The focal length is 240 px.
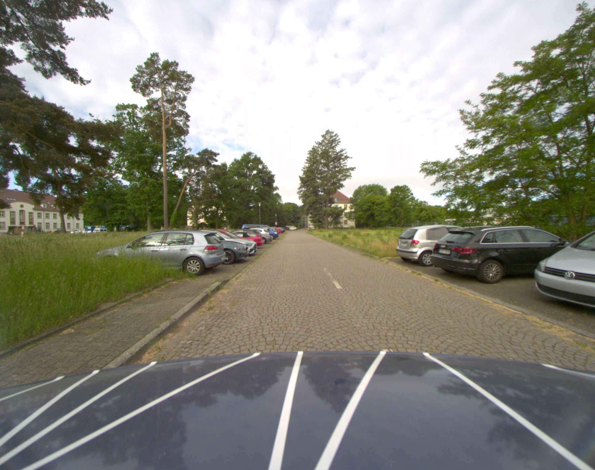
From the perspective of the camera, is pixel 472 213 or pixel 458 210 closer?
pixel 472 213

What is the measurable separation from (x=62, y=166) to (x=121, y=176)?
167 ft

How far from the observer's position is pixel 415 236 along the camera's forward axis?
8.99 m

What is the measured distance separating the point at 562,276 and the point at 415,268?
4969 millimetres

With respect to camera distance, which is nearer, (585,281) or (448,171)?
(585,281)

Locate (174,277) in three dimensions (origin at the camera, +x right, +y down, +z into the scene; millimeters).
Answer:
(-3496, 1224, 7059)

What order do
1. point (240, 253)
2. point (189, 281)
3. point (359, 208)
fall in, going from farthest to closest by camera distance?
point (359, 208) → point (240, 253) → point (189, 281)

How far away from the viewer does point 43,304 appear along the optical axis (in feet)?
12.8

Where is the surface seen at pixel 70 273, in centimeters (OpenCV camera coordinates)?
(-426, 73, 468)

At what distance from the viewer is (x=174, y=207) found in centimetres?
5321

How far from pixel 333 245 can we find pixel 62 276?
58.5 ft

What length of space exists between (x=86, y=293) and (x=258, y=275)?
4.91 meters

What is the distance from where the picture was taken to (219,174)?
5727 centimetres

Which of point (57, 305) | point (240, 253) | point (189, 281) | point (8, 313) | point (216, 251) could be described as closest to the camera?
point (8, 313)

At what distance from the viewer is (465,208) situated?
41.5ft

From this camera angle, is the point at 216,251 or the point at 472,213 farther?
the point at 472,213

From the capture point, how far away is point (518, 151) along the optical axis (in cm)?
1003

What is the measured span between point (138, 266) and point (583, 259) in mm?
9184

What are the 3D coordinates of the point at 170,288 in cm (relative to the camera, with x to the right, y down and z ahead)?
(-329, 139, 641)

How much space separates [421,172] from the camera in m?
12.6

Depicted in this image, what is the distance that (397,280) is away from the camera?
24.5ft

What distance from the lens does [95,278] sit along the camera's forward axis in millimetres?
4964

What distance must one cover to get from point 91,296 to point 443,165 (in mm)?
14595
